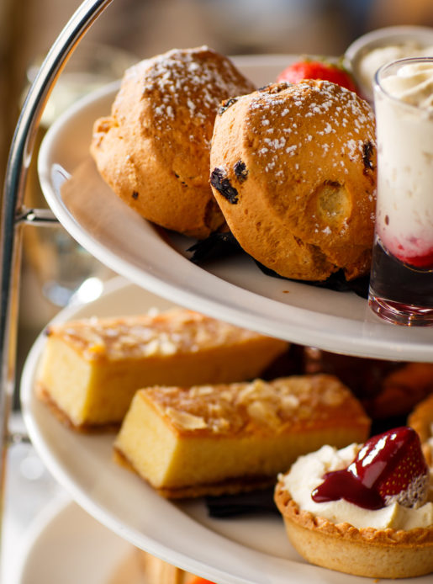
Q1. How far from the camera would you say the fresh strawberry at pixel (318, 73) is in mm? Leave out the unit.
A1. 430

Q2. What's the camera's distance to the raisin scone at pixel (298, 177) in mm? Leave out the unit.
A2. 354

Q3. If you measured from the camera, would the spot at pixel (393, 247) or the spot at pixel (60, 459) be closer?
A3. spot at pixel (393, 247)

